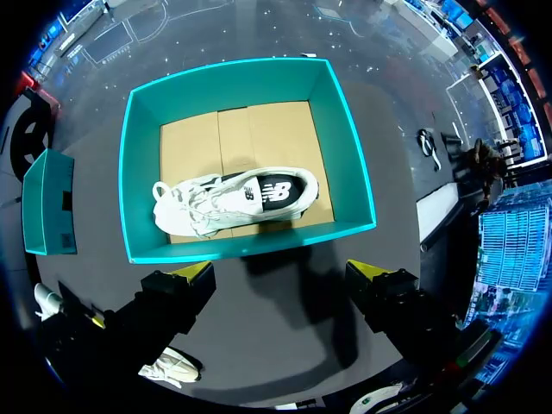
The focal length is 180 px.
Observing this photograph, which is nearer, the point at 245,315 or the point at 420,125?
the point at 245,315

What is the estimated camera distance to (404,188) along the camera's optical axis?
0.41 metres

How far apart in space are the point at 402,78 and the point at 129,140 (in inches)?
97.24

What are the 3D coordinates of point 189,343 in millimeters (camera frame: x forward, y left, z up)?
(301, 223, -356)

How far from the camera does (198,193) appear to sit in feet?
0.87

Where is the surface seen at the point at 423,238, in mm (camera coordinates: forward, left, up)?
(1117, -1150, -319)

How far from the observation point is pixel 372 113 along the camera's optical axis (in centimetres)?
42.1

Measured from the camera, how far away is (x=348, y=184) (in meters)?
0.29

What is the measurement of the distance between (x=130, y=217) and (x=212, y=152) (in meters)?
0.21

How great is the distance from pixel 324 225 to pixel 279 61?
0.993 feet

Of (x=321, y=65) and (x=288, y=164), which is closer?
(x=321, y=65)

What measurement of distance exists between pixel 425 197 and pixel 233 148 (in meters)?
1.54

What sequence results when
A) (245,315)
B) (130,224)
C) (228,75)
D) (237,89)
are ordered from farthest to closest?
(245,315) → (237,89) → (228,75) → (130,224)

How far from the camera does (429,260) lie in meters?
1.28

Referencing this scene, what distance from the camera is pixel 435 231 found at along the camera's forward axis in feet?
3.69

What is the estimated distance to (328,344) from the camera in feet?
1.13

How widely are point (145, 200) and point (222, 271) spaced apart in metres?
0.20

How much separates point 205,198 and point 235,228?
0.338 feet

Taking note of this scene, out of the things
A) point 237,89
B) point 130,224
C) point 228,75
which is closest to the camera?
point 130,224

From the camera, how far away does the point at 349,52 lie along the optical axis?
1390 millimetres

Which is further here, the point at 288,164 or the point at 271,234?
the point at 288,164

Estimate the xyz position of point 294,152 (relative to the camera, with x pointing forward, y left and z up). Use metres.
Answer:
(0.375, -0.030, 0.098)

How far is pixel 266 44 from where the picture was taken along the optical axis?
116.6 cm
